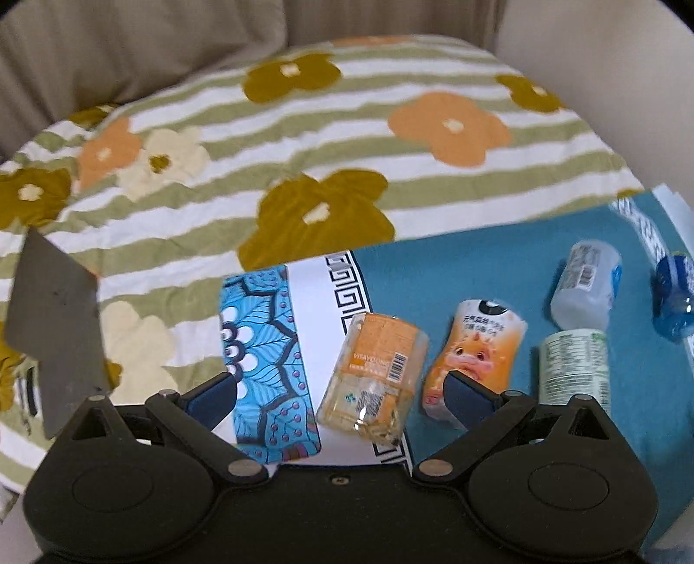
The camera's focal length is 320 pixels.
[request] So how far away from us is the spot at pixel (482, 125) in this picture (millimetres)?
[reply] 626
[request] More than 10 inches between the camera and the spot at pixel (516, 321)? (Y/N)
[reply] N.
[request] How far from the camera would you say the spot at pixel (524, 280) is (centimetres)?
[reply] 27.4
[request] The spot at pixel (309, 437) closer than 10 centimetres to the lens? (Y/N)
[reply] N.
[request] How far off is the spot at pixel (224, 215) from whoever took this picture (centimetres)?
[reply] 55.6
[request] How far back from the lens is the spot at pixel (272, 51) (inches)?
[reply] 30.0
